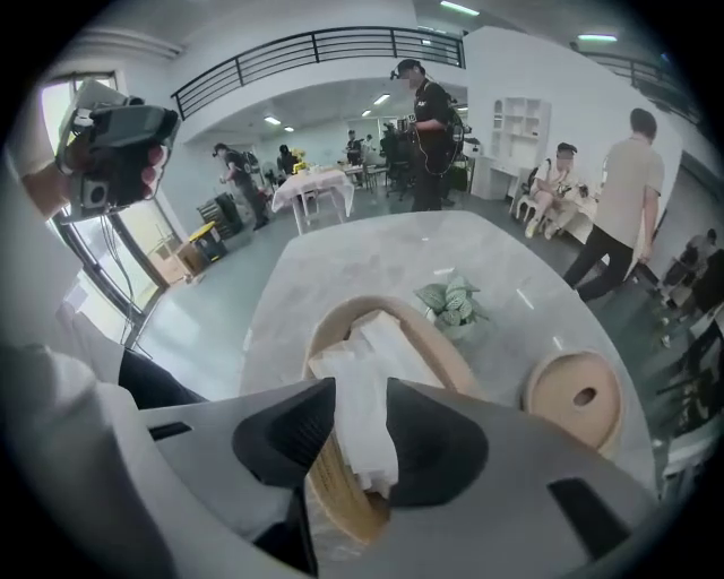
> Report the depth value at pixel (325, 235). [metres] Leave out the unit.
0.462
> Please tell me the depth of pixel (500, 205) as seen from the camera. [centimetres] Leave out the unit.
234.1
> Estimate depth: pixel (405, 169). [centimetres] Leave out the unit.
251.4
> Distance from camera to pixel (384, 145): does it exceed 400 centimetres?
no
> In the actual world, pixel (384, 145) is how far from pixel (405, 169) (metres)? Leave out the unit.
0.565
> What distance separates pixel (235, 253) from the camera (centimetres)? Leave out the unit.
219.2
